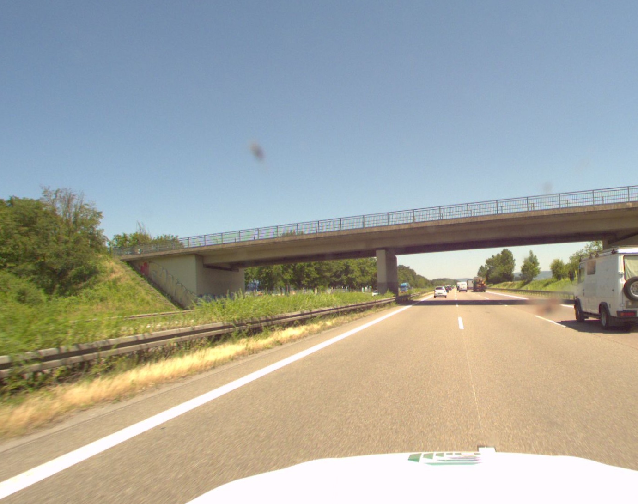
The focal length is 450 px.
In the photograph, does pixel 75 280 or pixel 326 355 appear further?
pixel 75 280

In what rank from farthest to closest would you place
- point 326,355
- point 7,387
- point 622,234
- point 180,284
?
point 180,284
point 622,234
point 326,355
point 7,387

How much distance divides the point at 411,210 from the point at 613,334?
26747 mm

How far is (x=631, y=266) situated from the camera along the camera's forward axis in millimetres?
10776

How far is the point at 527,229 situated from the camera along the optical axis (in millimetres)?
33320

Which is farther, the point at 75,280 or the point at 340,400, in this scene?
the point at 75,280

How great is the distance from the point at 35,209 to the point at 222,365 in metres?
49.4

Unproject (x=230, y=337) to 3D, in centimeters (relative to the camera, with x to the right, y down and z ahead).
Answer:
(-224, 235, 1329)

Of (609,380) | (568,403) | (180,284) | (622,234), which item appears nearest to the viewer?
(568,403)

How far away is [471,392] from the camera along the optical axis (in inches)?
231

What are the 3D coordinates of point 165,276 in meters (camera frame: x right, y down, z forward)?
(-15.90, 2.81, 55.73)

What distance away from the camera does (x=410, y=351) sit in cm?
1034

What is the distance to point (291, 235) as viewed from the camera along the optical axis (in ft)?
146

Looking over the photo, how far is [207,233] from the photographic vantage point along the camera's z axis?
4870cm

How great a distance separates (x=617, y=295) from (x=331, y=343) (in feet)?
28.1

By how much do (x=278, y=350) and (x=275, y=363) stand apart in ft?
7.56

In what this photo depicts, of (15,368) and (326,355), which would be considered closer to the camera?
(15,368)

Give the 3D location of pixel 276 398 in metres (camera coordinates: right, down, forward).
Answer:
(-0.52, 2.06, 6.60)

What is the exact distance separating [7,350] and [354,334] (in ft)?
32.0

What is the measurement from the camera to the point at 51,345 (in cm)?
819

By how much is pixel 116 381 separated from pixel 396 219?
3196 cm

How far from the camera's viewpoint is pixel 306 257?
5453 centimetres

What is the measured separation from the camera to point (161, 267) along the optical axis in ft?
184
